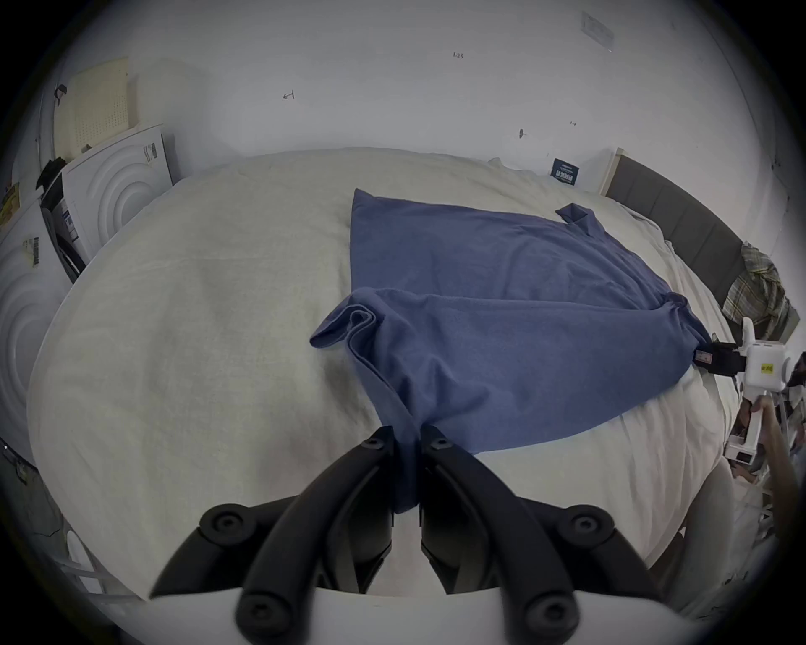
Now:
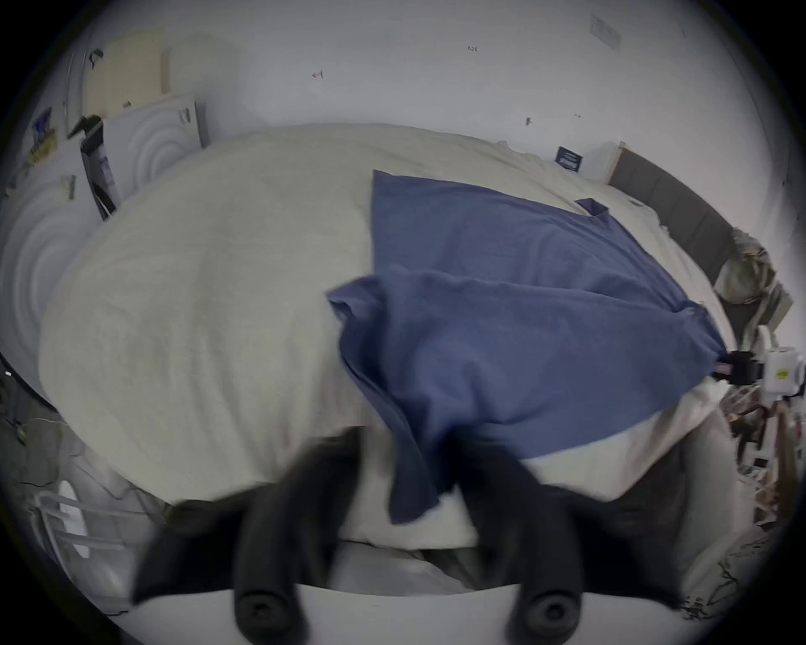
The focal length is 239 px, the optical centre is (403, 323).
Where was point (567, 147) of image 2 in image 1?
[563, 158]
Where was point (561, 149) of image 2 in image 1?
[556, 161]
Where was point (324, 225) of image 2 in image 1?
[267, 390]
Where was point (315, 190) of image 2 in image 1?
[258, 296]
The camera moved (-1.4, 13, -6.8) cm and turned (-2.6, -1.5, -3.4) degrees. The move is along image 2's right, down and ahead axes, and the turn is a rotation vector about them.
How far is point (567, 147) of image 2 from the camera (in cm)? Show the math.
In image 1: (563, 158)
Lens distortion: too large to triangulate
Estimated depth ≈ 83.1 cm
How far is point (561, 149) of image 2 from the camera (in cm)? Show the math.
In image 1: (556, 161)
Lens distortion: too large to triangulate
Estimated depth ≈ 85.0 cm
